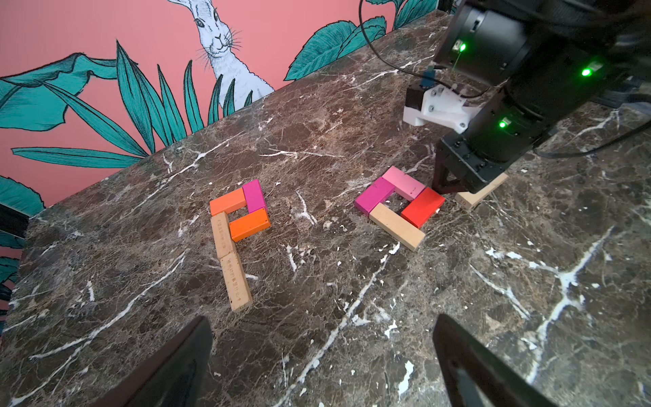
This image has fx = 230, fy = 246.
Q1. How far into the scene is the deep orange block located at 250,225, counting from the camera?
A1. Approximately 35.5 cm

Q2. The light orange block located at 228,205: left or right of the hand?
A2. Left

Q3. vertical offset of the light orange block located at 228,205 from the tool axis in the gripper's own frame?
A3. Down 9.6 cm

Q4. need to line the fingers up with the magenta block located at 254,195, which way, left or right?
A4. Left

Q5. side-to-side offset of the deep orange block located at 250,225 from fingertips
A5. Left 10.7 cm

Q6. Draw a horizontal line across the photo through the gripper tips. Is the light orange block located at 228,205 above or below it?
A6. Above

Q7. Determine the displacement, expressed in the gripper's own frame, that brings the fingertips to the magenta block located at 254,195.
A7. Left 11.0 cm, down 8.3 cm, forward 28.2 cm

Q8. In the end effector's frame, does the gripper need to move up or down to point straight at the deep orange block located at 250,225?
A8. Down

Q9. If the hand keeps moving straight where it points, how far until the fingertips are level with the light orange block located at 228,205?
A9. Approximately 27.4 cm

